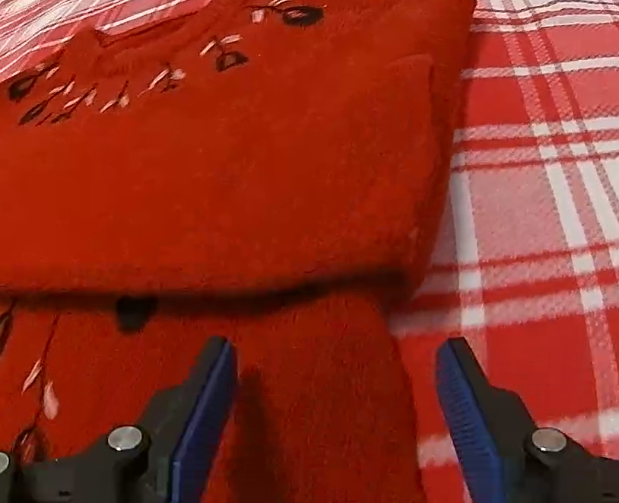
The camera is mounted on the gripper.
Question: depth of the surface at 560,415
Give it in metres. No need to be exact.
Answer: Estimated at 0.11 metres.

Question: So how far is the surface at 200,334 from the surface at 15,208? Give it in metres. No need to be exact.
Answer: Around 0.14 metres, point to point.

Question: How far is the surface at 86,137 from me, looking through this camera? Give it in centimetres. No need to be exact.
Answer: Depth: 23 centimetres.

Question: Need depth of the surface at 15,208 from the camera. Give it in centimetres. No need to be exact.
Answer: Its depth is about 21 centimetres.

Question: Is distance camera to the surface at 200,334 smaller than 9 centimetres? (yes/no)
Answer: no

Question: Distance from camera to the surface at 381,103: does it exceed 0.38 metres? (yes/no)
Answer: no

